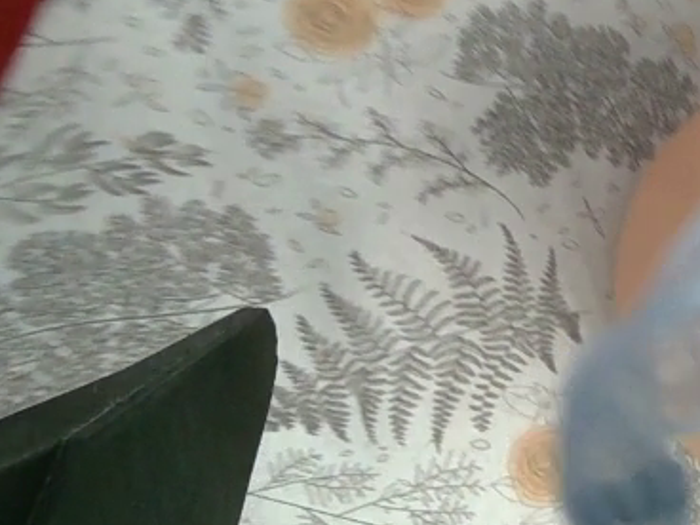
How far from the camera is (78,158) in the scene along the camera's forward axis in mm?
373

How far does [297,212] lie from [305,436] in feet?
0.332

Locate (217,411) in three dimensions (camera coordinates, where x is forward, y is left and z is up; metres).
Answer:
(0.129, 0.019, -0.022)

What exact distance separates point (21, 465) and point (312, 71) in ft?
1.024

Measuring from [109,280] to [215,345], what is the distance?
261mm

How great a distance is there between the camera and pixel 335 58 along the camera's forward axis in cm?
37.9

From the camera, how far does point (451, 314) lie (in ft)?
1.275

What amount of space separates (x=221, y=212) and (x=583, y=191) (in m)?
0.170

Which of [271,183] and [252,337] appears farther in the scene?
[271,183]

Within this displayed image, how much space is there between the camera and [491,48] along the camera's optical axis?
38.4 cm

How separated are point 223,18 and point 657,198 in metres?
0.214

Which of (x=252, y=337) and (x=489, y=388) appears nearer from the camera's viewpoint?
(x=252, y=337)

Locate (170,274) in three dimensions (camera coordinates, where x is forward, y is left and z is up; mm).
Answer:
(378, 75, -5)

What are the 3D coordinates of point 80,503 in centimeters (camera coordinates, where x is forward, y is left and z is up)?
(9.3, 2.7, -2.5)

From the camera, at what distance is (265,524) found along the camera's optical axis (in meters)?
0.386

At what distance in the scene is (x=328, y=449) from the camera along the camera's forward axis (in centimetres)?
38.7

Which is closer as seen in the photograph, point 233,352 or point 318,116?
point 233,352

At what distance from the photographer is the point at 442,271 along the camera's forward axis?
1.271ft

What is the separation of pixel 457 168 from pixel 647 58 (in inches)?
4.53

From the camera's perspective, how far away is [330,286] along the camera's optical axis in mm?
384

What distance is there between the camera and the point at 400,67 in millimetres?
381
